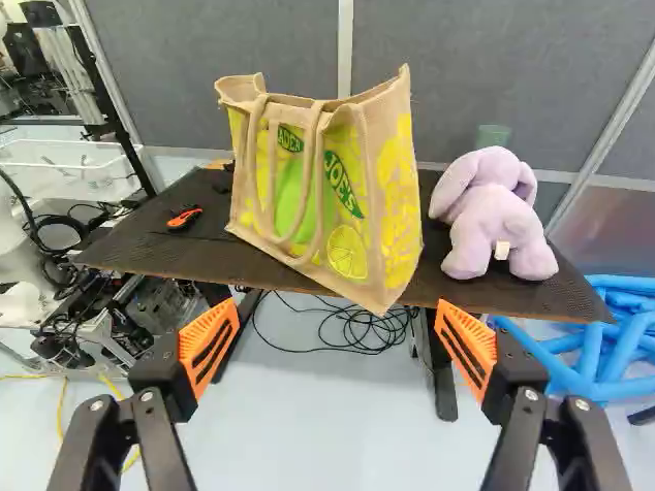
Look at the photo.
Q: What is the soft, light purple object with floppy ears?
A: A stuffed animal
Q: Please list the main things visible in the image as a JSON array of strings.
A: ["tote bag", "stuffed animal", "table", "orange and black tool", "black cables", "blue tubes", "grey partition panels", "white basket", "yellow cable", "gripper fingers"]
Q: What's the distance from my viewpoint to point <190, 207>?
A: 69.3 cm.
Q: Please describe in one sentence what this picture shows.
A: A gripper with orange-padded fingers faces a dark table in a workspace, on which several objects, including a large bag and a plush toy, have been placed.
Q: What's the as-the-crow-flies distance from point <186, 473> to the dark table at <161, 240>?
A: 63.3 cm.
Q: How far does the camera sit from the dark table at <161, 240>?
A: 60.0 cm.
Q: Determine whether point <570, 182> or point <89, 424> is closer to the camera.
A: Point <89, 424>.
